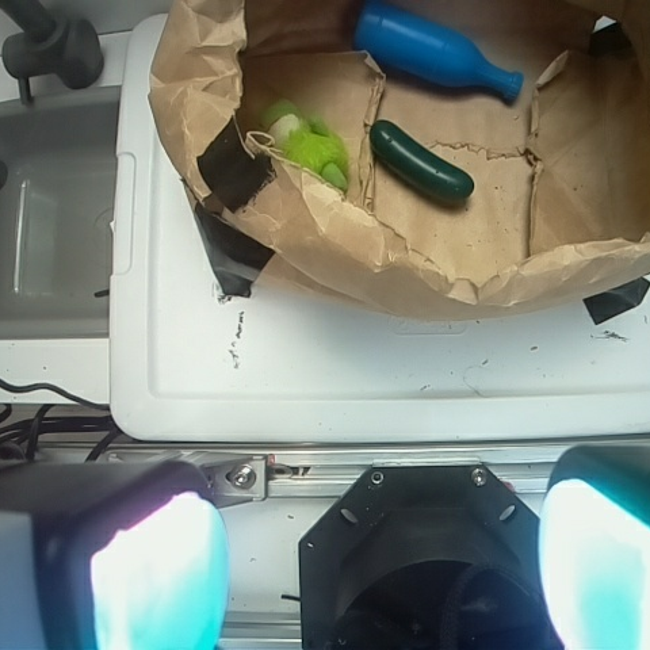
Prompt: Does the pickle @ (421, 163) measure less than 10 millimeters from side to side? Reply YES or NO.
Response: NO.

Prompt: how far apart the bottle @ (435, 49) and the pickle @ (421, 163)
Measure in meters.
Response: Around 0.073 meters.

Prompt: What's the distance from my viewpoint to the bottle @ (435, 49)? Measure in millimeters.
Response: The camera is 272 millimeters from the bottle @ (435, 49).

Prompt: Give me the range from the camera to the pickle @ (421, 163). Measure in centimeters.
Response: Looks like 27.5 centimeters.

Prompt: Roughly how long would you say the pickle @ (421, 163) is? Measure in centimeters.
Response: Estimated 7.4 centimeters.

